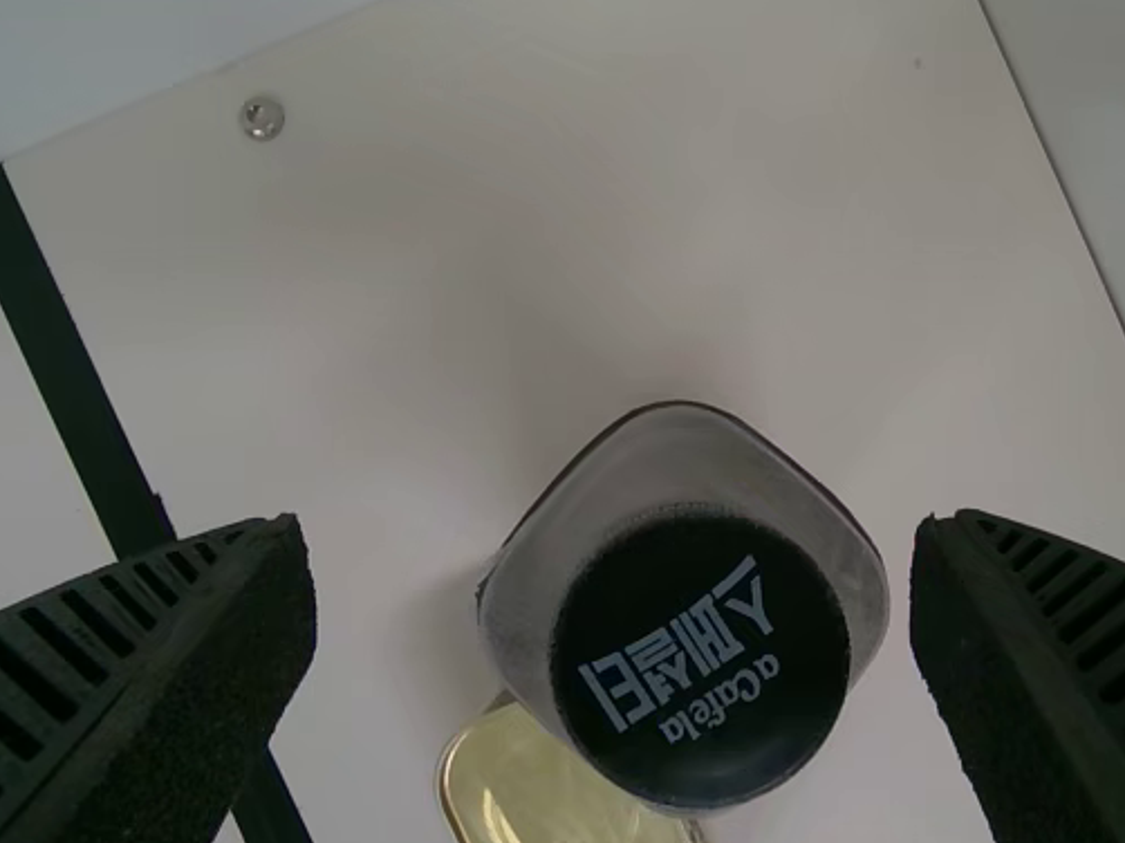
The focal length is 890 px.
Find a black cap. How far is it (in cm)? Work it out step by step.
Position in the image: (702, 637)
Edge pixels: (633, 793), (766, 528)
Span in the image = √((766 - 633)² + (793 - 528)²) = 297 px
Physical span ≈ 3.8 cm
Depth = focal length · physical span / span in the image = 890 · 3.8 / 297 = 11.4 cm
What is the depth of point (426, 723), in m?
0.274
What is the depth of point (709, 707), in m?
0.112
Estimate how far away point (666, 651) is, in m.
0.112
